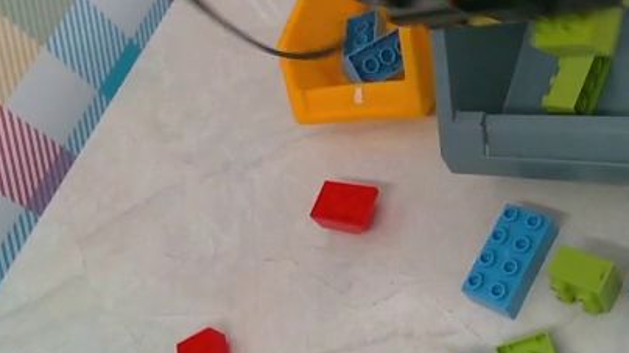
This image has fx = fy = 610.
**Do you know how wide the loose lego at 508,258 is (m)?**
Just about 0.035 meters.

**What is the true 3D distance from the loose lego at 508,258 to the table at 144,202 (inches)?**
approx 15.0 inches

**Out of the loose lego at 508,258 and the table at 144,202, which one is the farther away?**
The table sits farther back.

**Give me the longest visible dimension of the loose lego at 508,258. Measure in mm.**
It's 66 millimeters long.

